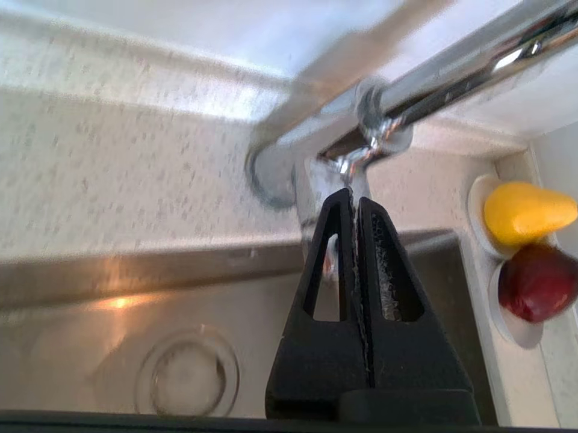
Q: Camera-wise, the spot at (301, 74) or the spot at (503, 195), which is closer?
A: spot at (301, 74)
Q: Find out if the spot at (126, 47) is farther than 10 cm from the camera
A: yes
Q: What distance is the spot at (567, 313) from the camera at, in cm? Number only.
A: 46.2
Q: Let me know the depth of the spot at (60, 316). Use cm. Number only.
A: 37.6
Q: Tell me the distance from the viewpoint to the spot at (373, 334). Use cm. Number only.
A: 8.1
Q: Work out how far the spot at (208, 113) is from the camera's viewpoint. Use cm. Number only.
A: 27.8
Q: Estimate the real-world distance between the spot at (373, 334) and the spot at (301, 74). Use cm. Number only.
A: 22.1
